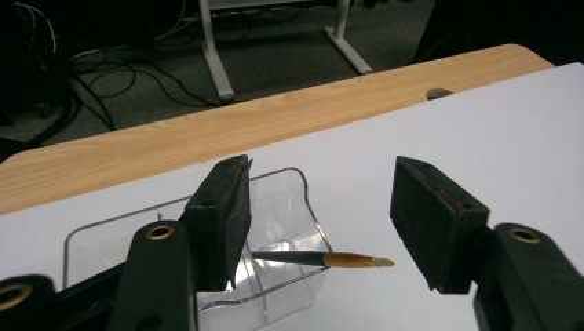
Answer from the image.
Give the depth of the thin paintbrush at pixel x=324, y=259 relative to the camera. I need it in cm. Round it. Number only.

16

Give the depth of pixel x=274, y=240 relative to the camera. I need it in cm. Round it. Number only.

25

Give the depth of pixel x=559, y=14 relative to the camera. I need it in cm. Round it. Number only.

87

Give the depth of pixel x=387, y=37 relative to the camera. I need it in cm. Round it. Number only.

185

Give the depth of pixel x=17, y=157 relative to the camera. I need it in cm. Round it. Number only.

33

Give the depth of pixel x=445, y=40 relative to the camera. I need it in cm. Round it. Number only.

133

